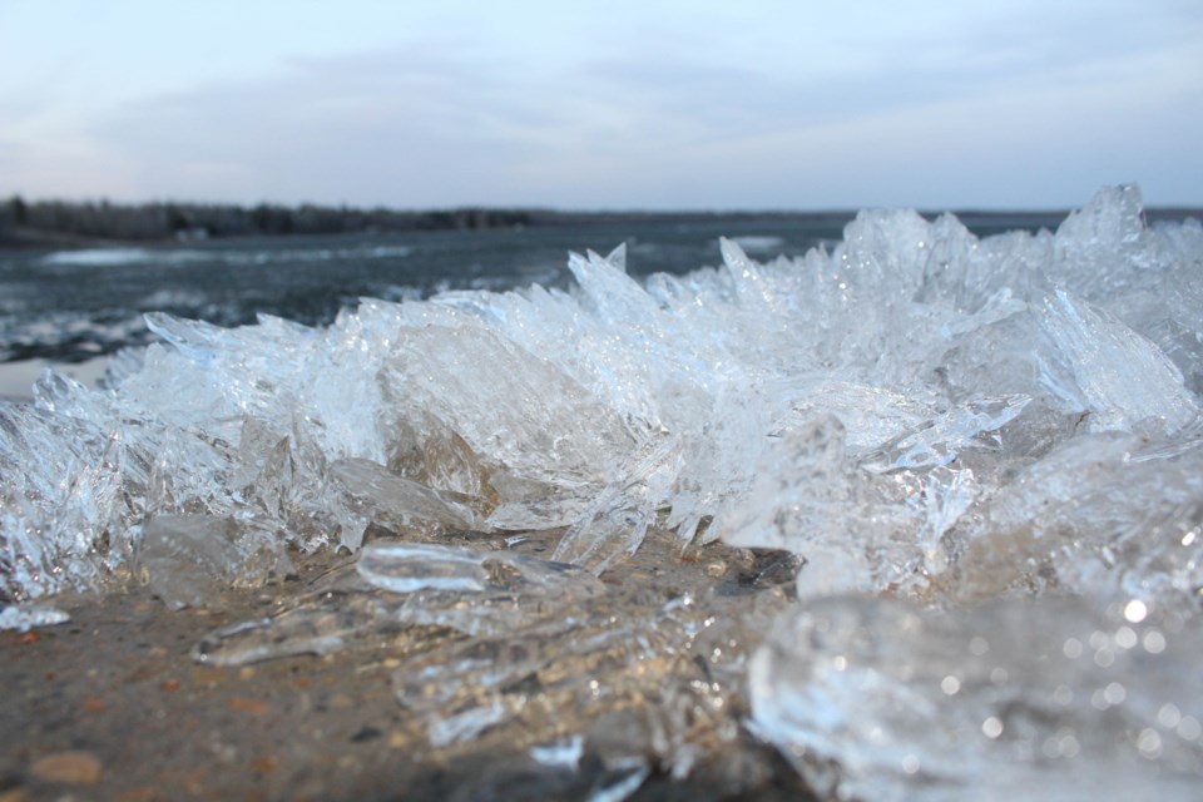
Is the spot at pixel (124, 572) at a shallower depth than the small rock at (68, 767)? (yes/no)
no
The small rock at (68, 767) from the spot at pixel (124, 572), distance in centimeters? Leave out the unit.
15.2
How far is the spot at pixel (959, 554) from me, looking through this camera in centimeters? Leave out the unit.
45.7
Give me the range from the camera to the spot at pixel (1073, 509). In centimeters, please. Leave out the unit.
44.9
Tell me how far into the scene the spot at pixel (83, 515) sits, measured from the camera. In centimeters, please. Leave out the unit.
51.0
